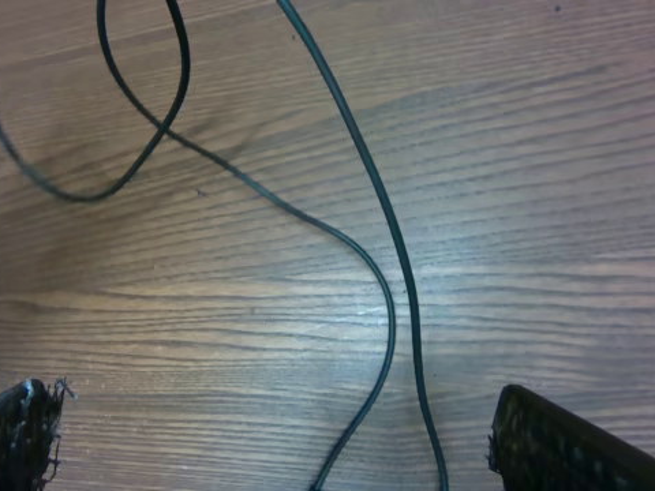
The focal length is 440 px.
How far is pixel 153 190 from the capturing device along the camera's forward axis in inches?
12.48

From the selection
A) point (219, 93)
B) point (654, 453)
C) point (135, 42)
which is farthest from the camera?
point (135, 42)

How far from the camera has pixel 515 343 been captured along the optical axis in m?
0.261

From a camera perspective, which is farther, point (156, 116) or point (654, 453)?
point (156, 116)

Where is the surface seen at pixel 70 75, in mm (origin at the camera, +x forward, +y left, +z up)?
(355, 220, 146)

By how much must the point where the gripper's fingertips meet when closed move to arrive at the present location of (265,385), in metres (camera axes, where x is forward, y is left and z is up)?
(0.179, 0.029, -0.053)

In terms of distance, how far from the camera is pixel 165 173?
0.319 metres

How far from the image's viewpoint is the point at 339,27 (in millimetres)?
326

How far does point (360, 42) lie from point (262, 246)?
163 millimetres

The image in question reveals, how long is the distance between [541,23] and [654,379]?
8.85 inches

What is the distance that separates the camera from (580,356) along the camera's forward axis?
255 millimetres

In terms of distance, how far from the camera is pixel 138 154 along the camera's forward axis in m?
0.326

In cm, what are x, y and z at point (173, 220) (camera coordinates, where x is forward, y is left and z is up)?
(30.9, 11.1, 1.8)

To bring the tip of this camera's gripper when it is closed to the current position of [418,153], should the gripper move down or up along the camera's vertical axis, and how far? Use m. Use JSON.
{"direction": "up", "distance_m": 0.094}

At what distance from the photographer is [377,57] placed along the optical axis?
316mm

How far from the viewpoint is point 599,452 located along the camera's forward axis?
70mm

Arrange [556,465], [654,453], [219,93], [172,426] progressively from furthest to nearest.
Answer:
[219,93] > [172,426] > [654,453] > [556,465]

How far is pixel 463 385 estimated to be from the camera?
0.851ft

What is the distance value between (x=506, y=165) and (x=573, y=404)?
0.140 m

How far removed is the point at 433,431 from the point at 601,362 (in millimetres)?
97

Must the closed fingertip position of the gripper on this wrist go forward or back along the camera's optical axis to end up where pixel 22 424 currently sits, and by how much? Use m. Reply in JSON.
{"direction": "back", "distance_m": 0.020}

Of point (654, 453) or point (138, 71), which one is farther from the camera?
point (138, 71)

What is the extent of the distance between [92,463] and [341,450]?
16.6cm

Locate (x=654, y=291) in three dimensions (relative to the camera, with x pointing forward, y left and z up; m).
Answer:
(0.258, -0.176, -0.025)

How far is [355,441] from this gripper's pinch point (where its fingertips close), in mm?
185

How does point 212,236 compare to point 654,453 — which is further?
point 212,236

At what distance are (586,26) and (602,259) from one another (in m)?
0.152
